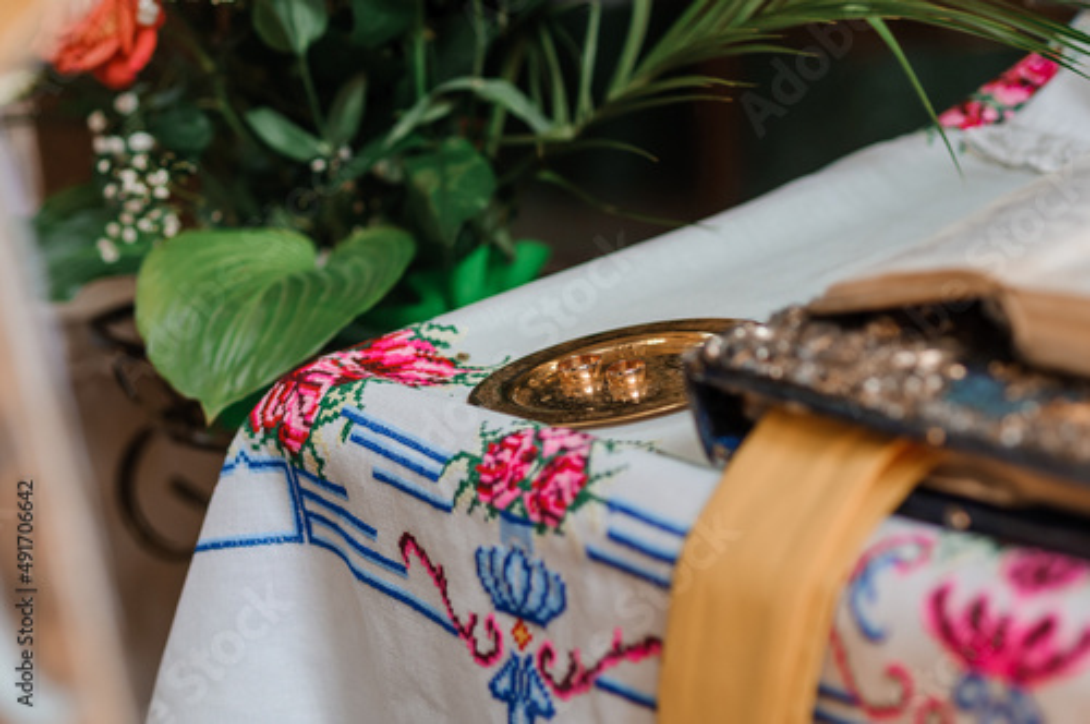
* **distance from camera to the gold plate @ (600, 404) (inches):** 35
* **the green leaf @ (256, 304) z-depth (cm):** 117
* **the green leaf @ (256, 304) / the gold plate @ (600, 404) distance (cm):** 36
